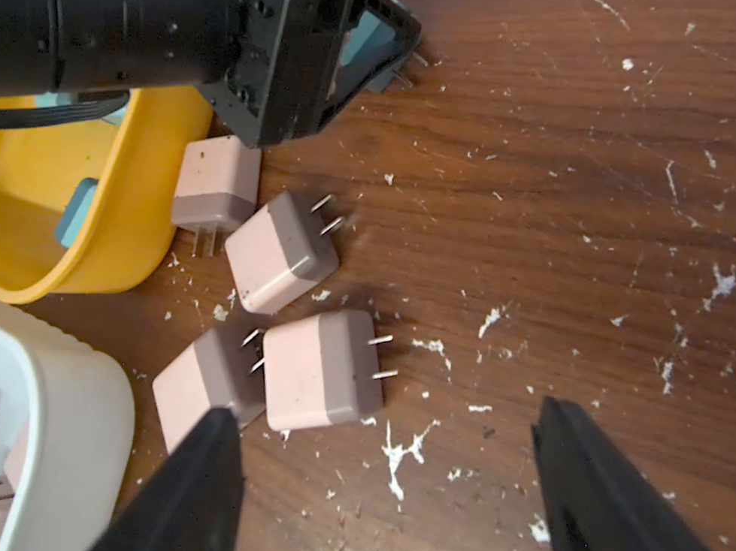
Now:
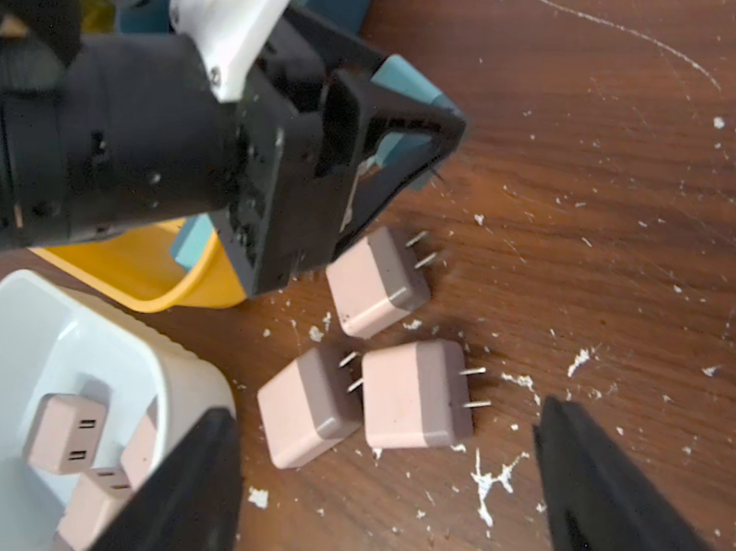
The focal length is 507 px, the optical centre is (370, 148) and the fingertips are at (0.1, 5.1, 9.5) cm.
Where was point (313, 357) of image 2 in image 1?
[211, 339]
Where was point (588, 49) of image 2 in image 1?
out of view
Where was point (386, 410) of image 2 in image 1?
[288, 389]
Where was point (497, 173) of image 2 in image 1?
[407, 129]
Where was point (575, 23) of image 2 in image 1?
out of view
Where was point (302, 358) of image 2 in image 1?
[200, 340]
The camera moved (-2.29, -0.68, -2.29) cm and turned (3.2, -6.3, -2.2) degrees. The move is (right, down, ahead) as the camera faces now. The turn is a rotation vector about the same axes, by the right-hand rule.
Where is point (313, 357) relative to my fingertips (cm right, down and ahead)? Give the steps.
In image 1: (211, 339)
Lens distortion: small
Without the rotation = (211, 339) rotated by (-3.2, 6.3, 2.2) degrees = (260, 361)
Parallax in x = 260 - 313 = -53 px
Pixels from centre = 260 - 370 = -110 px
Depth = (focal length · move right - pixels from centre · move ahead) / parallax = (507 · (-2.29) - (-110) · (-2.29)) / (-53) = (-1161.03 - 251.9) / (-53) = -1412.93 / (-53) = 26.7 cm
Right of the camera ≈ -3.0 cm
Down from the camera ≈ 10.3 cm
Offset = (right, down, depth) - fingertips = (-3.0, 10.3, 26.7) - (0.1, 5.1, 9.5) = (-3.1, 5.2, 17.2) cm
If I closed now, would that point be between the fingertips? no
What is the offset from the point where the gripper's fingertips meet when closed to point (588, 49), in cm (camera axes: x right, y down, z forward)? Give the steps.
In image 1: out of view, so can't triangulate
Depth ≈ 29.1 cm
Right of the camera ≈ 12.5 cm
Down from the camera ≈ -5.3 cm
Offset = (right, down, depth) - fingertips = (12.5, -5.3, 29.1) - (0.1, 5.1, 9.5) = (12.4, -10.4, 19.6) cm
If I closed now, would that point be between the fingertips? no
